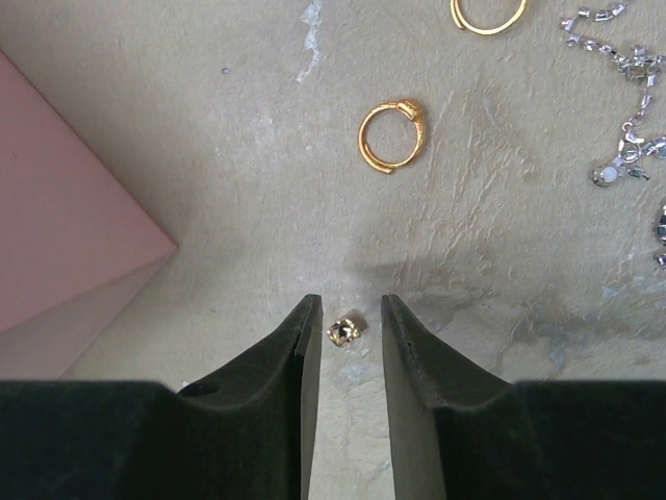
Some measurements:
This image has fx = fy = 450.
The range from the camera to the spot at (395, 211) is 15.7 centimeters.
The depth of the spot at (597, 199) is 13.6 centimeters.
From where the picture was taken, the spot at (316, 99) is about 15.4 centimeters away.
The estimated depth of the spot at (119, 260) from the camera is 16.2 centimeters.
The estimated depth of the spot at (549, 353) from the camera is 15.5 centimeters.
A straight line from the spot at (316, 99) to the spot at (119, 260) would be 8.9 centimeters long.
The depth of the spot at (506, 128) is 13.8 centimeters.
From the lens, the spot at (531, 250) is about 14.7 centimeters away.
